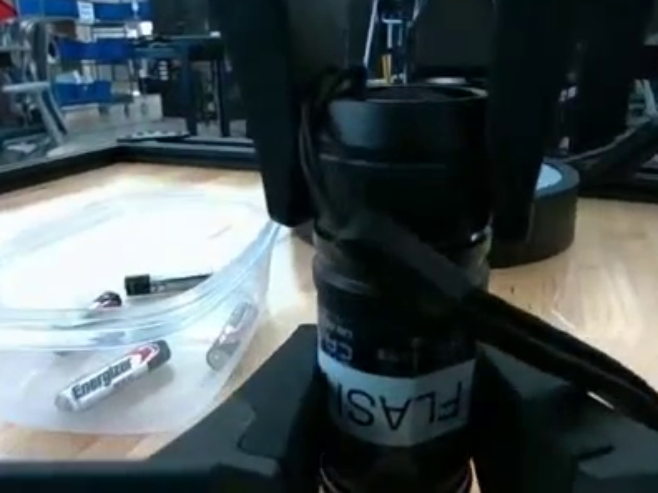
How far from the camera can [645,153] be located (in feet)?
1.357

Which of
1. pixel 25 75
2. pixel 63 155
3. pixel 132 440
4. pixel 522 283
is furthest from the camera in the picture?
pixel 25 75

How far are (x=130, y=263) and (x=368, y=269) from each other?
0.264 metres

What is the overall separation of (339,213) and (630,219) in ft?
1.210

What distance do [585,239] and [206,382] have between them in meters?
0.256

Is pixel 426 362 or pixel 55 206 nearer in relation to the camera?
pixel 426 362

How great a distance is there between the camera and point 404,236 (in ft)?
0.232

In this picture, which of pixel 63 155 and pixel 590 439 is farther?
pixel 63 155

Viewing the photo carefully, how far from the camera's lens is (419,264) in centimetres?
7.1

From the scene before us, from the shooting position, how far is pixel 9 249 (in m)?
0.329

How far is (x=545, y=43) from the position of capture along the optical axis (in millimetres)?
63

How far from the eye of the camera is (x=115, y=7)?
146.50 inches

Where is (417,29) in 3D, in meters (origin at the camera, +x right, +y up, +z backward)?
(0.073, 0.178, -0.439)

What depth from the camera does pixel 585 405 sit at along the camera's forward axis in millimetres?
69

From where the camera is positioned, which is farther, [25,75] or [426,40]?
[25,75]

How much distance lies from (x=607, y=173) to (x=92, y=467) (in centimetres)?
45.8

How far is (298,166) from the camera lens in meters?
0.080

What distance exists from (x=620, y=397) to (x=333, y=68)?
0.207 ft

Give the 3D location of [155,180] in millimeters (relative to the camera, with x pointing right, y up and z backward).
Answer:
(-162, 62, -509)

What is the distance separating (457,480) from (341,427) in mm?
22

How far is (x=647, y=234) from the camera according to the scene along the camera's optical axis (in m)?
0.344

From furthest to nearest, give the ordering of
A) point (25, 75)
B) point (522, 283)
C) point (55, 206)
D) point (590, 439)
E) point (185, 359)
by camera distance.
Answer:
1. point (25, 75)
2. point (55, 206)
3. point (522, 283)
4. point (185, 359)
5. point (590, 439)

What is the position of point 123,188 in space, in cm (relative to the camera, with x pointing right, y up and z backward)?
(-18.2, 5.2, -48.3)
